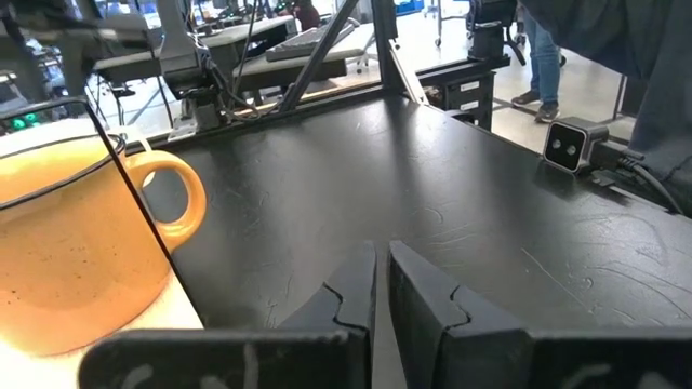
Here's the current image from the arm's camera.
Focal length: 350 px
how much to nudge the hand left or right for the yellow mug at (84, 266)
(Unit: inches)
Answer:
Probably 6.3 inches left.
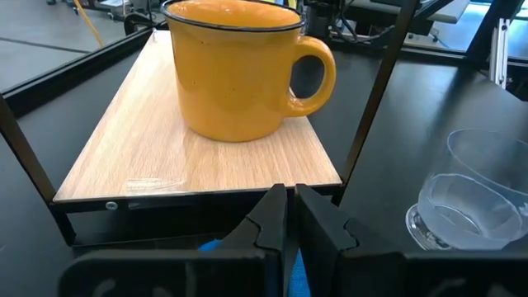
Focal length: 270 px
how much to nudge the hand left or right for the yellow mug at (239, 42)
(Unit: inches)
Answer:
Probably 1.1 inches left.
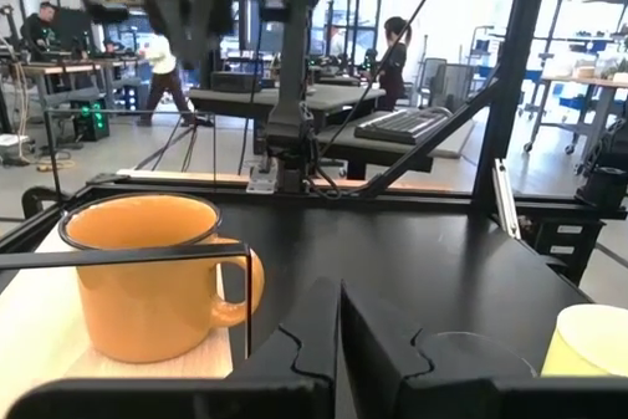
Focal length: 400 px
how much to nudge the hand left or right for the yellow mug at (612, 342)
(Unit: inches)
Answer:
Probably 7.7 inches right.
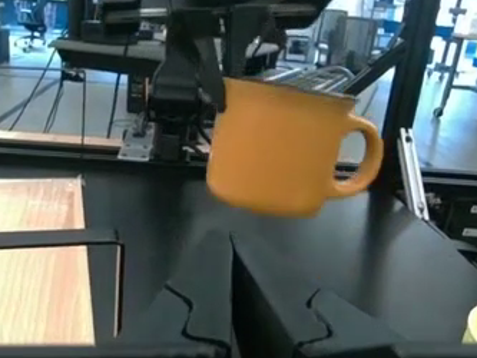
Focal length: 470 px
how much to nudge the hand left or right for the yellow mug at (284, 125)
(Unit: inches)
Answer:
Probably 2.2 inches right.
